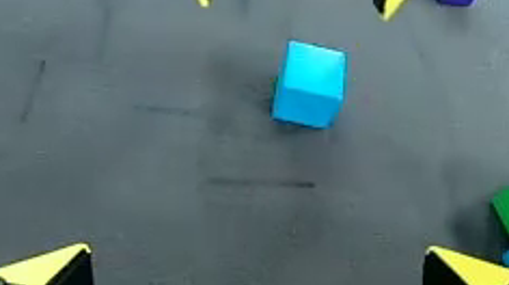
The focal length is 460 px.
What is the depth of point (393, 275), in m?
0.200
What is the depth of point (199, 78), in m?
0.249
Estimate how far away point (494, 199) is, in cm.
22.6
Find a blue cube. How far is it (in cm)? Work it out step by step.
Position in the image: (309, 93)
Endpoints: (303, 123), (320, 47)
Apparent size = √((320 - 303)² + (123 - 47)²) = 78 px
Actual size ≈ 4.0 cm
Distance from the camera = focal length × actual size / apparent size = 460 × 4.0 / 78 = 23.6 cm
